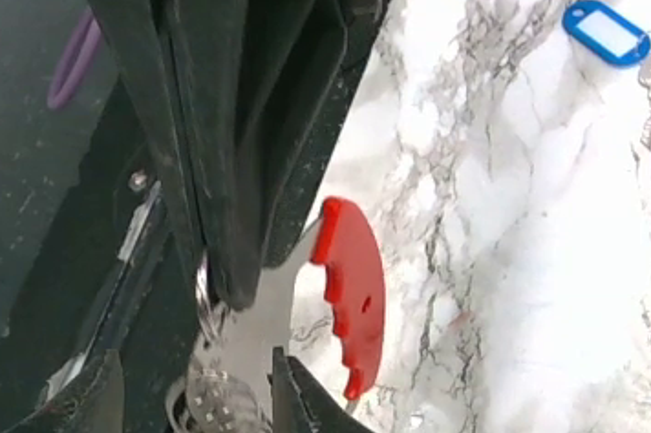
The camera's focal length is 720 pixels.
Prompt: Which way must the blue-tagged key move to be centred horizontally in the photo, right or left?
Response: left

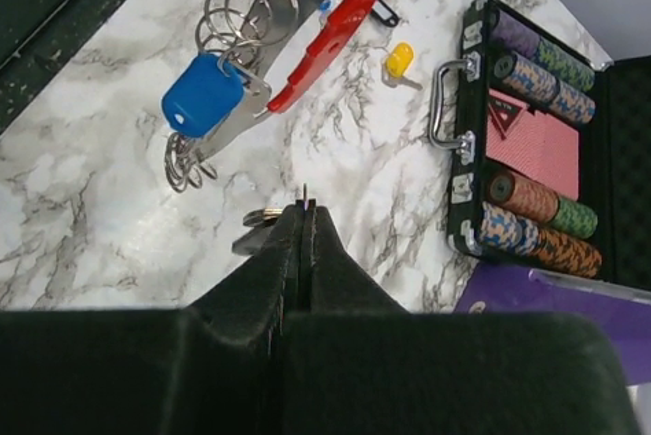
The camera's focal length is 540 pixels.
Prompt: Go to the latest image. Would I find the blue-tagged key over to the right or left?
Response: left

